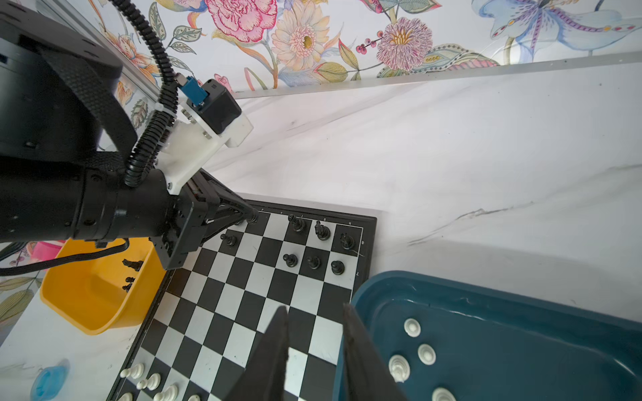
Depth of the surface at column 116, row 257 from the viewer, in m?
0.453 m
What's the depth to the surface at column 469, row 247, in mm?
257 mm
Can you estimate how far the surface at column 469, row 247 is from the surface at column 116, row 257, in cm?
61.2 cm
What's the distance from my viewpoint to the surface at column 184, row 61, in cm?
58.3 cm
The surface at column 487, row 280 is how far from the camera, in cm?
23.8 cm
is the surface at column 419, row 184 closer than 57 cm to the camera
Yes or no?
yes
